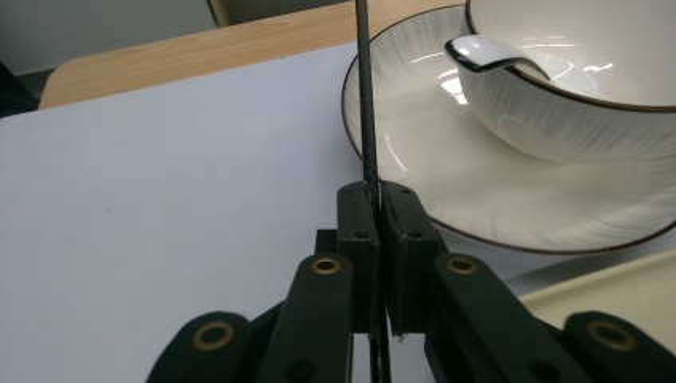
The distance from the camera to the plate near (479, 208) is 171 millimetres.
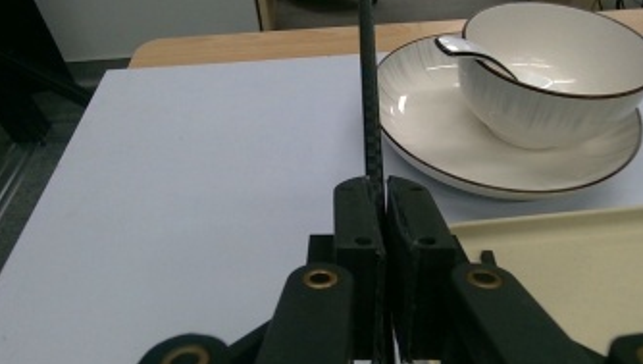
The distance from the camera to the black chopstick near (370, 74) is 136 millimetres.
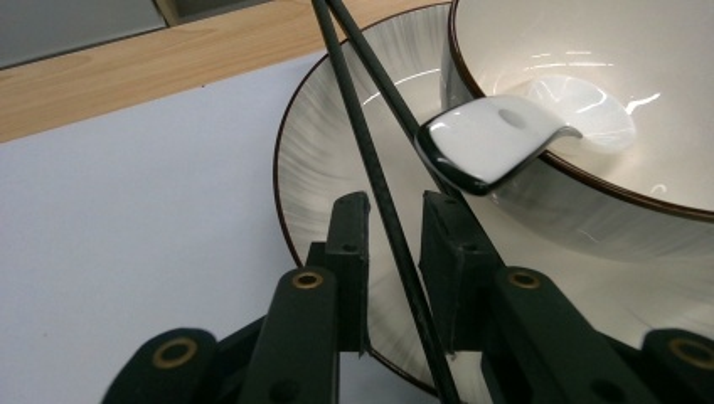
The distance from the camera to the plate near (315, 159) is 149 millimetres.
